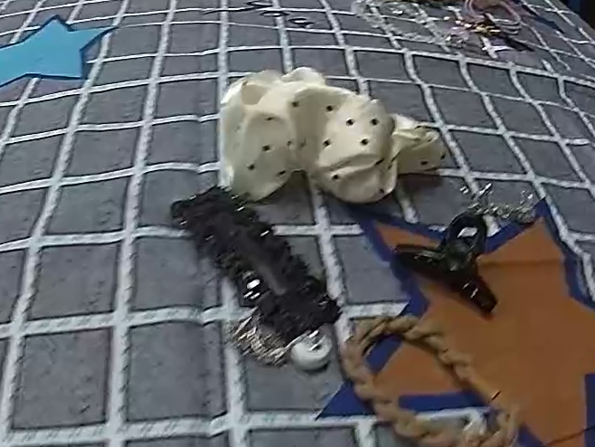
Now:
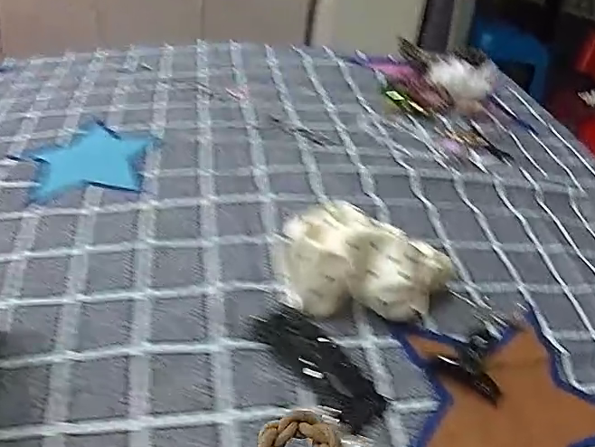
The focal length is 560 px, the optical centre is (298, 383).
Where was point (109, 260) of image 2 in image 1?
[32, 149]
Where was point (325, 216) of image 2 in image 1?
[273, 80]
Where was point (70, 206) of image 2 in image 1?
[4, 100]
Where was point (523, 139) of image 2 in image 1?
[546, 35]
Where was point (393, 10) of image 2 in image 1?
out of view
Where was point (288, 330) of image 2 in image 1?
[217, 215]
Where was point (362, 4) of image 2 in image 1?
out of view
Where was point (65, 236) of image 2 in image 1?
out of view
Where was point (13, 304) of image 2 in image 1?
out of view
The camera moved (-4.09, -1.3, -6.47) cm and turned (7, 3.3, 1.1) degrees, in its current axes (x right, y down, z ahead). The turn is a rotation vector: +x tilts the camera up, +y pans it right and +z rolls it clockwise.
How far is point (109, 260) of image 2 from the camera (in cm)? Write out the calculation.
Match in image 1: (32, 149)
Lens distortion: too large to triangulate
Depth by eye ≈ 31.0 cm
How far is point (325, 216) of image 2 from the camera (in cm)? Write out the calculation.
Match in image 1: (273, 80)
Lens distortion: too large to triangulate
Depth by eye ≈ 29.3 cm
